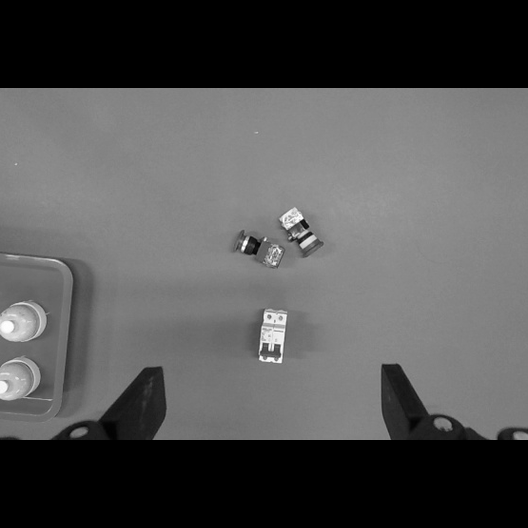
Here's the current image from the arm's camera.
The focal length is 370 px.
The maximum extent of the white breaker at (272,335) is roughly 8cm.
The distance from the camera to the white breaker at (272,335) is 54cm.
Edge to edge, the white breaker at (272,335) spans 4cm.
